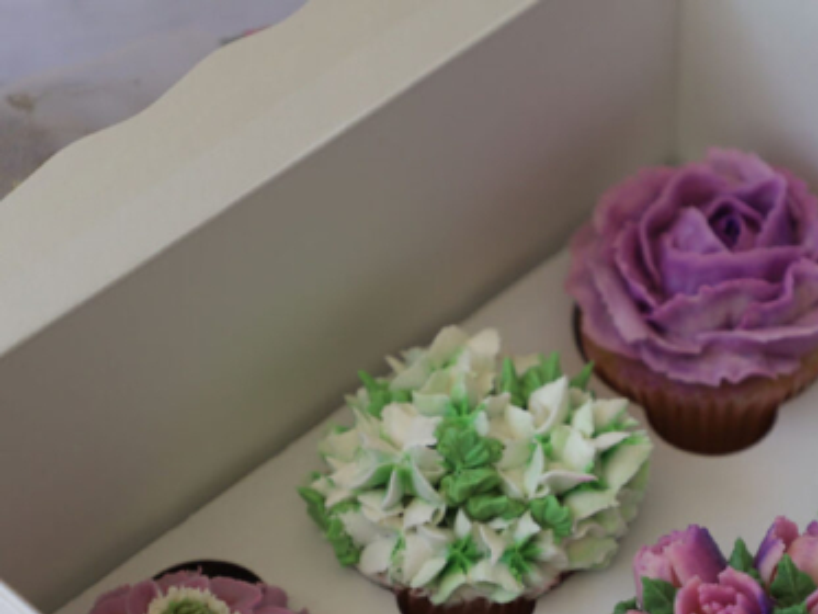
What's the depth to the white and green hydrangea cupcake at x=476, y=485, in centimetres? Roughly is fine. about 54cm
